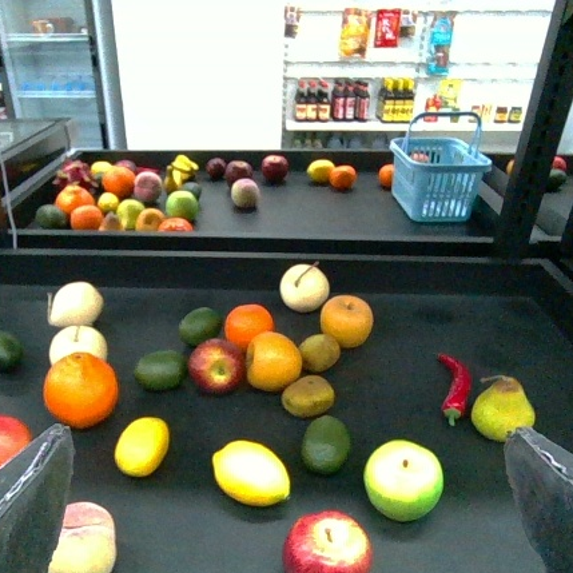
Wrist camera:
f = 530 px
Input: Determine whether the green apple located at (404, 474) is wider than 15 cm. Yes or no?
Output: no
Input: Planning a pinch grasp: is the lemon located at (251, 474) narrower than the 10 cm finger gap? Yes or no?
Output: yes
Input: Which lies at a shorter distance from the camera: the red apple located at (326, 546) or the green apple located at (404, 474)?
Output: red apple
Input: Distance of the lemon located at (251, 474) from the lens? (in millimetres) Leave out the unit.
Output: 596
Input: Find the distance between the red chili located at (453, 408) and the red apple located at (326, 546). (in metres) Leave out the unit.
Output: 0.32
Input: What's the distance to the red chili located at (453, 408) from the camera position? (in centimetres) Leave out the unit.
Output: 72
